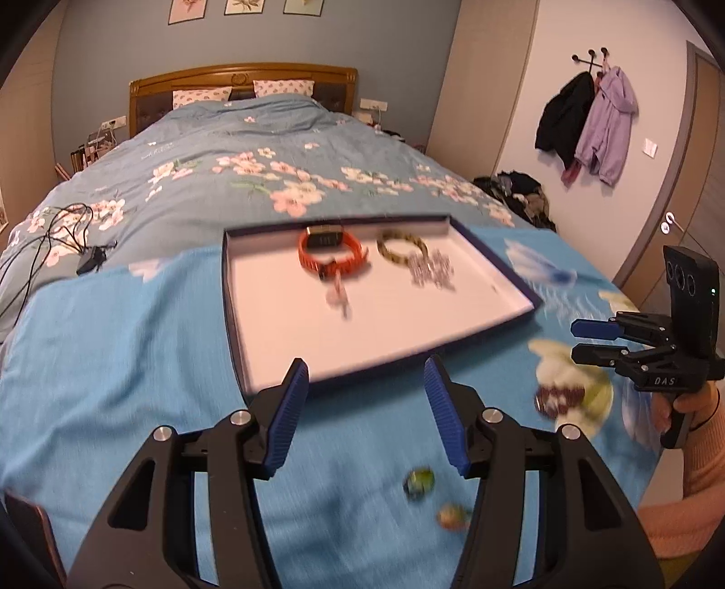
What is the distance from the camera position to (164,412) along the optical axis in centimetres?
13.7

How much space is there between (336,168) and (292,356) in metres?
0.791

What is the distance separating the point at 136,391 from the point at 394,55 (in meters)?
2.630

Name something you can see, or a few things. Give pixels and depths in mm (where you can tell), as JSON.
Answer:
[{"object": "olive bracelet", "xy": [402, 247]}, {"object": "shallow white-lined tray", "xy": [281, 335], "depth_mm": 211}, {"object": "blurred silvery chain", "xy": [433, 270]}, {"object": "orange watch", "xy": [333, 254]}, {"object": "bed", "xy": [136, 340], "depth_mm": 164}]

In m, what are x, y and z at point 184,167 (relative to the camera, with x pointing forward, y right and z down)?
(0.563, -0.474, -0.326)

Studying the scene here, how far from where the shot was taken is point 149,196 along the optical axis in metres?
0.474

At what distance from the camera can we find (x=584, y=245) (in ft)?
4.171

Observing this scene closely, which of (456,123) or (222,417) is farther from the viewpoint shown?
(456,123)

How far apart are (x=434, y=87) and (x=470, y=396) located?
281.3cm

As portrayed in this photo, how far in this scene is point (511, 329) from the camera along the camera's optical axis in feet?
0.849

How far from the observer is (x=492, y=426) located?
0.070m

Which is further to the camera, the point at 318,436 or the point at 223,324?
the point at 223,324

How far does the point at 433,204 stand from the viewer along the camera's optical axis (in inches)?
27.93

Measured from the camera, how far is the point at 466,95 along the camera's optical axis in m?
1.814

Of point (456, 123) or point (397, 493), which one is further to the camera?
point (456, 123)

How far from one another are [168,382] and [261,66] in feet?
7.228

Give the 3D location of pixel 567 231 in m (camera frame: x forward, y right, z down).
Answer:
(1.370, 1.245, -0.374)

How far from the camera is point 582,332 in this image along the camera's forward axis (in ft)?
0.705
